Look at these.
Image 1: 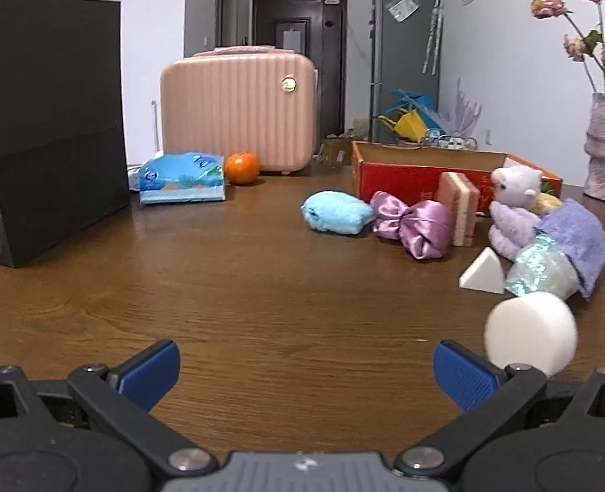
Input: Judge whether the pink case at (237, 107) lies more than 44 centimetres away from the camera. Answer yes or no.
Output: Yes
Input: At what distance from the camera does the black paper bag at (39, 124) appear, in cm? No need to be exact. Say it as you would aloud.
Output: Thirty-nine centimetres
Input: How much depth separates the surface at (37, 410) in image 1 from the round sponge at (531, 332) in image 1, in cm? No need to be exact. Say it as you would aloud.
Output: Fifteen centimetres
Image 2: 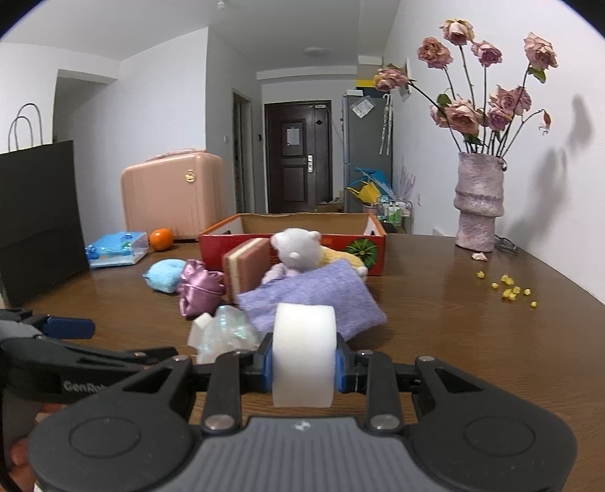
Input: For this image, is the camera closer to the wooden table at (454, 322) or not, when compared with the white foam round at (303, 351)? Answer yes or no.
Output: No
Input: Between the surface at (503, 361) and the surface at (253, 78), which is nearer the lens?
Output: The surface at (503, 361)
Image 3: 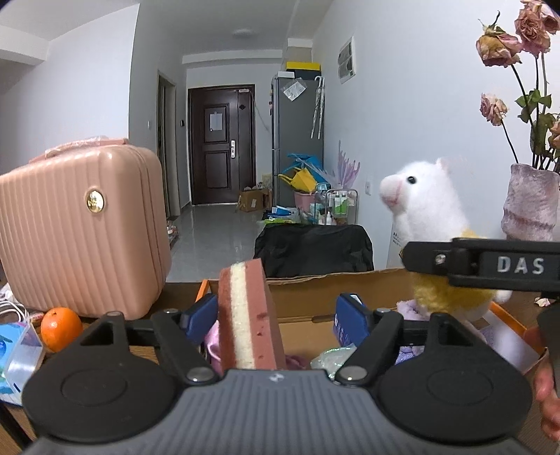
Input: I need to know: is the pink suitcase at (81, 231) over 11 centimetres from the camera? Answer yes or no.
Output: Yes
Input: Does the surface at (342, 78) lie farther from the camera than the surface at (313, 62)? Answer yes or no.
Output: No
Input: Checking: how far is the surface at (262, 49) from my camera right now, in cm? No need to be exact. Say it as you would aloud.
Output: Three hundred fifty-seven centimetres
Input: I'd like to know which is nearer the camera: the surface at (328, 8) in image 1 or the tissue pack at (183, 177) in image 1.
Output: The tissue pack at (183, 177) in image 1
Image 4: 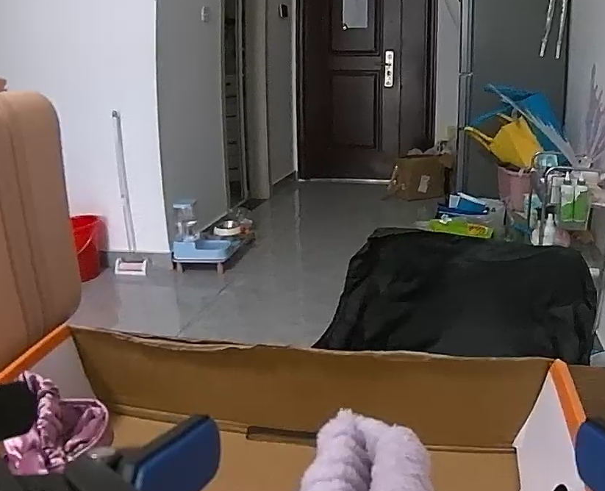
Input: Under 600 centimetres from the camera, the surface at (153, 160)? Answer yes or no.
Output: Yes
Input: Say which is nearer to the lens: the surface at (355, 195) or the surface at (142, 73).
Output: The surface at (142, 73)
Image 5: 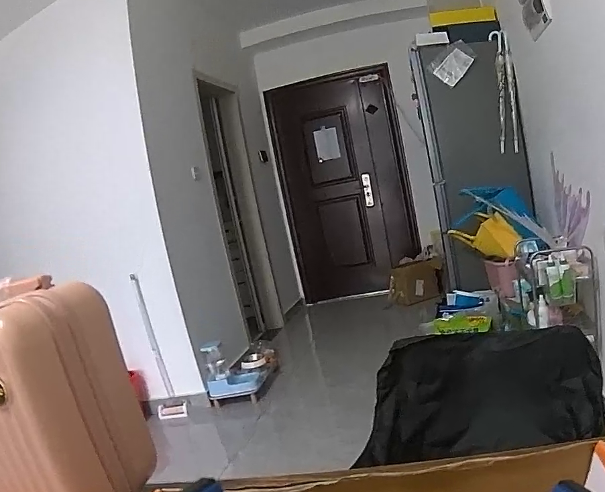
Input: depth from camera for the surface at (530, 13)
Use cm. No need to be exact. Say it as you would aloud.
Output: One hundred eighty-six centimetres
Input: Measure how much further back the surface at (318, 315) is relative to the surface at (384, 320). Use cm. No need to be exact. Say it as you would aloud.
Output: Sixty-five centimetres
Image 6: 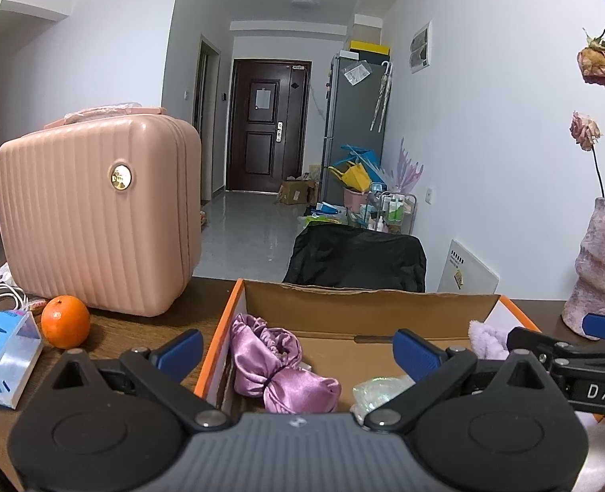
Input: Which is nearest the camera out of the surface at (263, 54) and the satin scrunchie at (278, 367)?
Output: The satin scrunchie at (278, 367)
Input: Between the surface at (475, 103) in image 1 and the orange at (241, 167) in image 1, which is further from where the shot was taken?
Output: The surface at (475, 103) in image 1
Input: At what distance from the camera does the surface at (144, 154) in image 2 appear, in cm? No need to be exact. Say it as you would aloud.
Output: Two hundred seventy-six centimetres
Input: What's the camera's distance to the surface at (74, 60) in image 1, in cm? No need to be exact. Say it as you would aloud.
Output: Forty-three centimetres
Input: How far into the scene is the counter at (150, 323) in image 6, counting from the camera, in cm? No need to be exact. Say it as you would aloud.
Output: Thirty-two centimetres
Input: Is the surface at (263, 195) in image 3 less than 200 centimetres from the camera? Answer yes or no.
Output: No
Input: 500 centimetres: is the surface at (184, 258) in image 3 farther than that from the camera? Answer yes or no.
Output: No
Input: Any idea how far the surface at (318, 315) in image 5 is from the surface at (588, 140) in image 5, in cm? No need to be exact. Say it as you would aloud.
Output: Three hundred seventeen centimetres
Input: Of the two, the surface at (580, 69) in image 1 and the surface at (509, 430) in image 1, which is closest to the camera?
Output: The surface at (509, 430) in image 1
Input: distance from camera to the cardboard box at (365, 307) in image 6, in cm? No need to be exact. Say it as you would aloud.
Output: Thirty-two centimetres
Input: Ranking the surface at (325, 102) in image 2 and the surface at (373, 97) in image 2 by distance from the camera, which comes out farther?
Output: The surface at (325, 102) in image 2
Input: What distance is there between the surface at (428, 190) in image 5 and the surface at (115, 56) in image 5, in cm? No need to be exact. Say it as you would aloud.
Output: Three hundred one centimetres
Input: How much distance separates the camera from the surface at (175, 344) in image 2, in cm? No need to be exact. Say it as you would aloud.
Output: Thirty centimetres
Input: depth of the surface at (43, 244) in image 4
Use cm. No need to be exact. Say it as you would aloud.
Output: Forty-five centimetres
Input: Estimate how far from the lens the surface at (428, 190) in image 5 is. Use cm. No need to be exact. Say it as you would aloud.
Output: Four hundred fifty-four centimetres
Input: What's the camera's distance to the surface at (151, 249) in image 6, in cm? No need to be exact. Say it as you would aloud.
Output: Twenty-eight centimetres
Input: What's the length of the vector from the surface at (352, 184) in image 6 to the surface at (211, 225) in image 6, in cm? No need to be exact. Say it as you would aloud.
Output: One hundred fifty-three centimetres
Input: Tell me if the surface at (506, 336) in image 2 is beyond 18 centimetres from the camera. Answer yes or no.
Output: Yes
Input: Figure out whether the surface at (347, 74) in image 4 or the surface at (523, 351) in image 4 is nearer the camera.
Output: The surface at (523, 351) in image 4
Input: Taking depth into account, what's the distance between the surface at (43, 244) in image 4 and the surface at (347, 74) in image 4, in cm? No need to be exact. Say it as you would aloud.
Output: Four hundred thirty-eight centimetres
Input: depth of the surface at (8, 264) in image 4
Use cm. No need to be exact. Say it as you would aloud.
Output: Forty-one centimetres
